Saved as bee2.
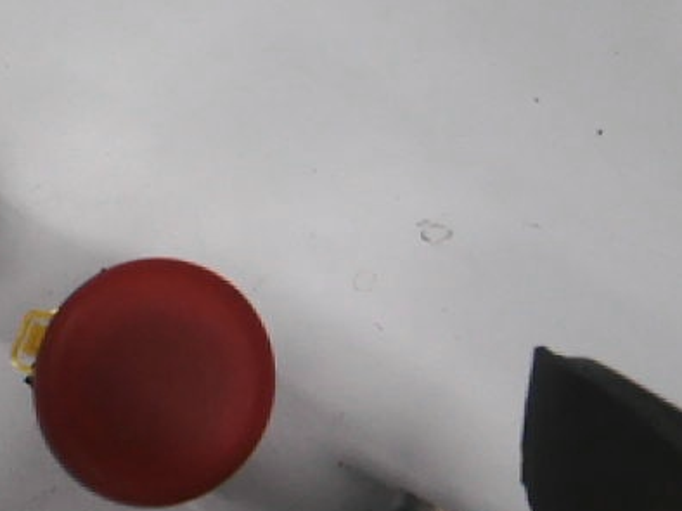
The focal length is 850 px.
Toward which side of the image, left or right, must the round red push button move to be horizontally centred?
right
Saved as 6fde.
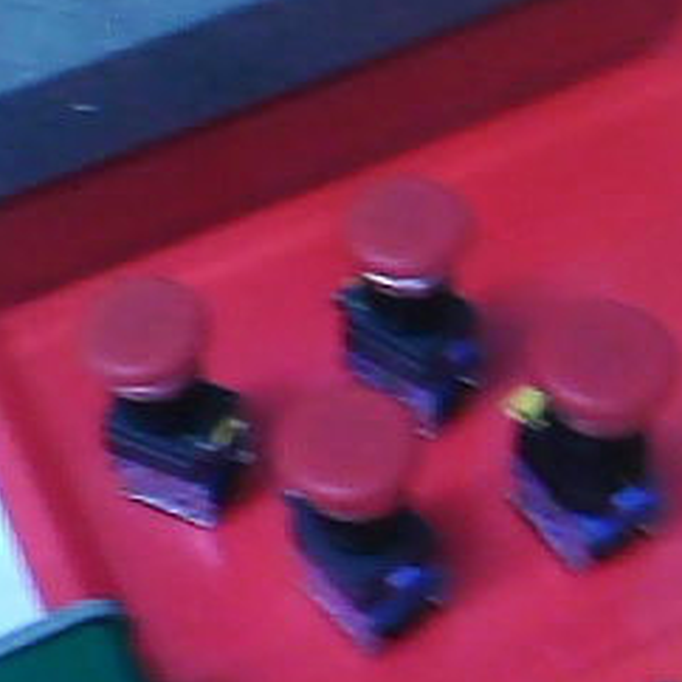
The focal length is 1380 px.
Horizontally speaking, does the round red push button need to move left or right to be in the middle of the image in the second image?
left
